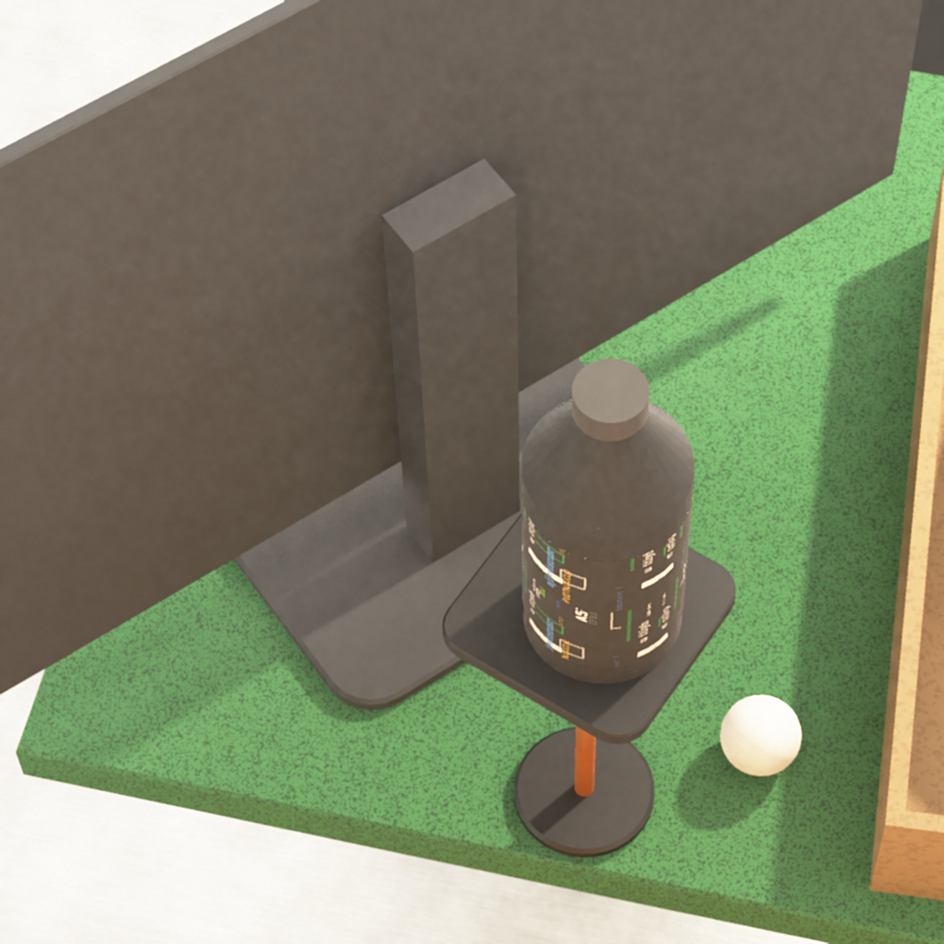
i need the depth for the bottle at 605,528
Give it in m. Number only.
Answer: 1.11
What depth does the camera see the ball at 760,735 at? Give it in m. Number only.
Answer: 1.37
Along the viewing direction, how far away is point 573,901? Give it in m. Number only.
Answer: 2.23
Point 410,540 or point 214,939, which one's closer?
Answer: point 410,540
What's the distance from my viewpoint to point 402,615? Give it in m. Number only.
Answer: 1.45
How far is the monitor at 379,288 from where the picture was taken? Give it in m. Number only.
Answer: 1.29
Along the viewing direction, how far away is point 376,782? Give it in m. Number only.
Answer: 1.41
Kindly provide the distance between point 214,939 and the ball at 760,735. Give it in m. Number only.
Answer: 0.95
